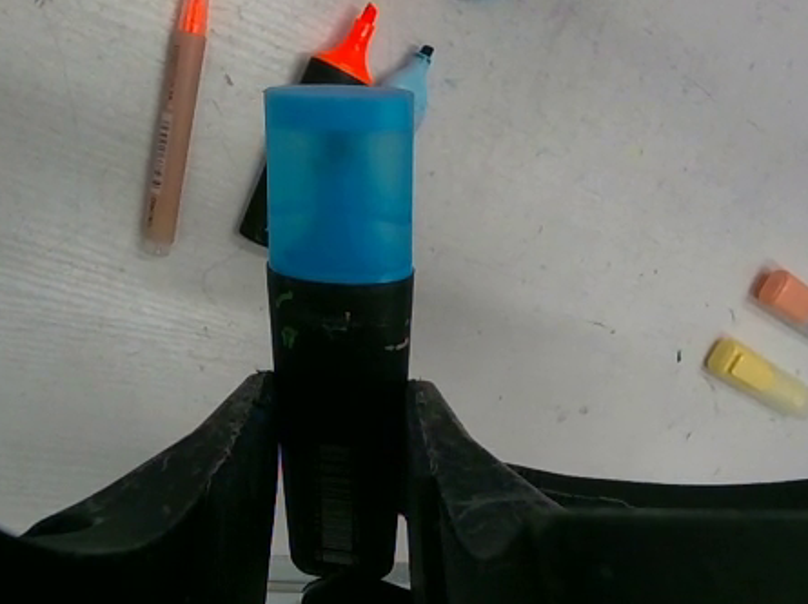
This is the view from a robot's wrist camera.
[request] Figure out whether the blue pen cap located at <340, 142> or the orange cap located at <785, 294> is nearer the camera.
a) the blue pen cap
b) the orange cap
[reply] a) the blue pen cap
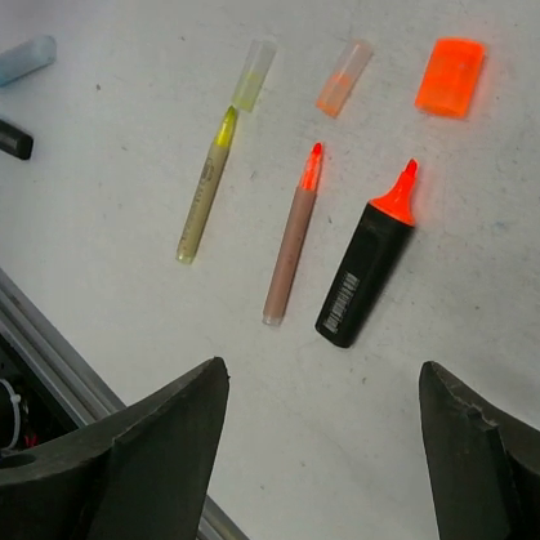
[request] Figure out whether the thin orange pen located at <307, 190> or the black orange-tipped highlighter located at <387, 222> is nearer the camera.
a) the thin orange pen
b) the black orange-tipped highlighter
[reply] b) the black orange-tipped highlighter
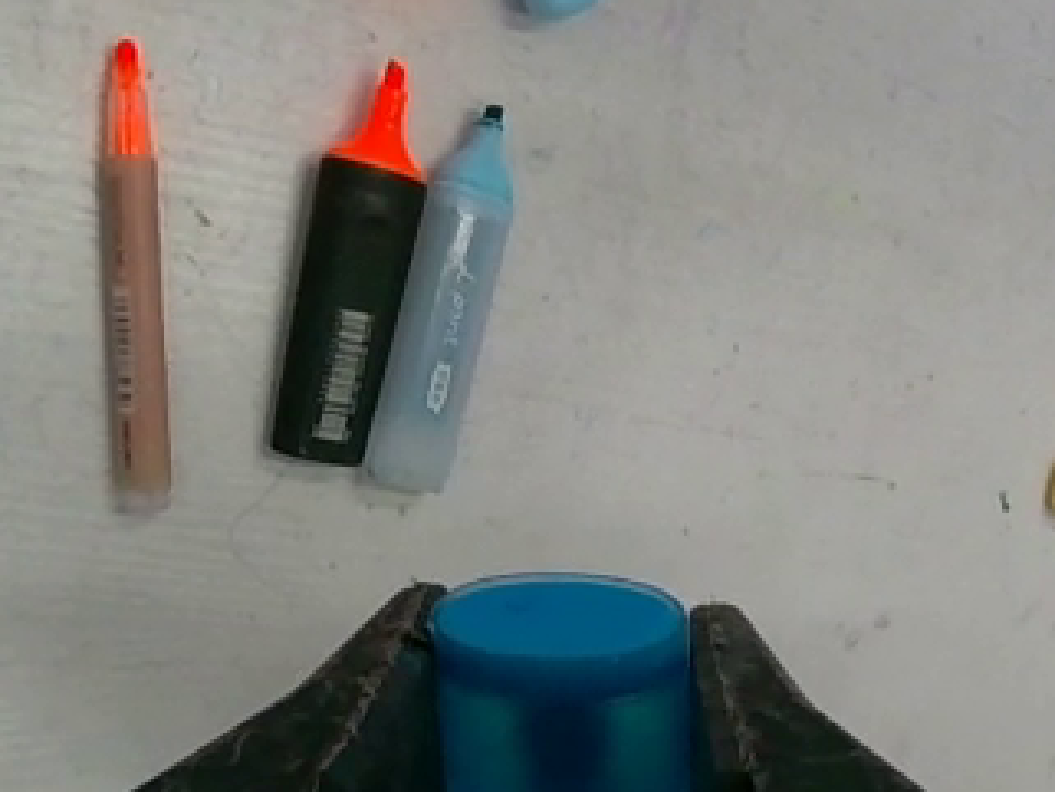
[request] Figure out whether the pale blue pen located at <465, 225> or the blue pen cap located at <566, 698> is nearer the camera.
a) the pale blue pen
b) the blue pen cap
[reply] b) the blue pen cap
